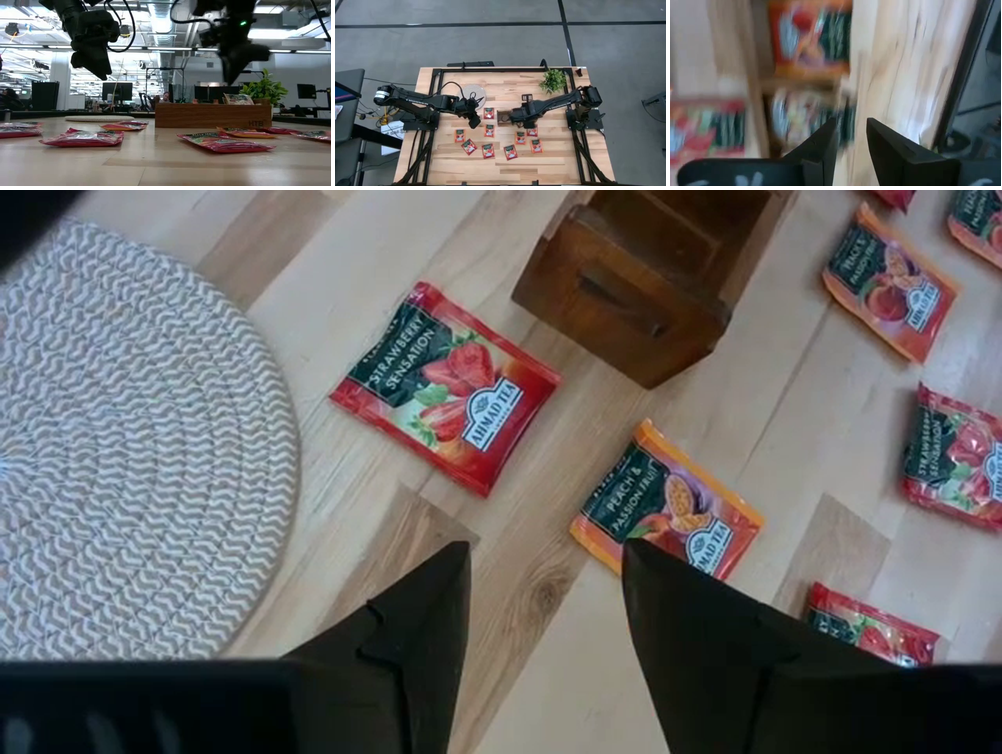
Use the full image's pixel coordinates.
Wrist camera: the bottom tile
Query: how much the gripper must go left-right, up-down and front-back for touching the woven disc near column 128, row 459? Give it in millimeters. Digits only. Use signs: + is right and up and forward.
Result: -145, +0, +74
